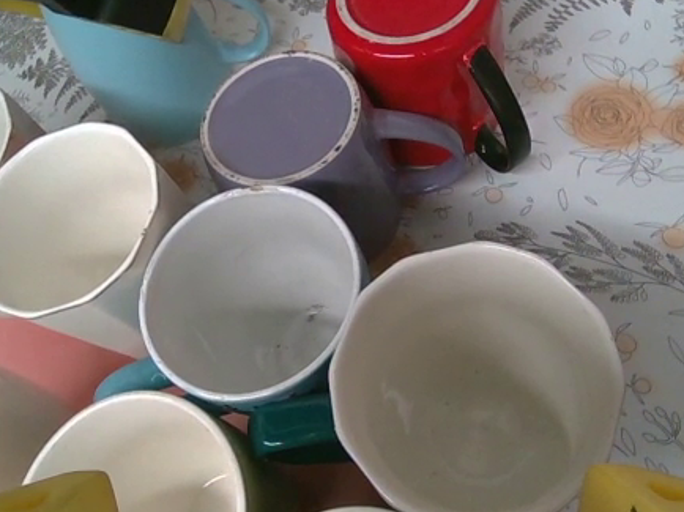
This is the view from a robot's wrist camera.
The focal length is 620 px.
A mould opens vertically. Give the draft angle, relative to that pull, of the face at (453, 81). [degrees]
6°
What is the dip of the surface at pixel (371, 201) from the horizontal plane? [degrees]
86°
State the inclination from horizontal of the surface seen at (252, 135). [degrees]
1°
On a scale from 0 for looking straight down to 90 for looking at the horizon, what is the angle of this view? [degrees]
28°
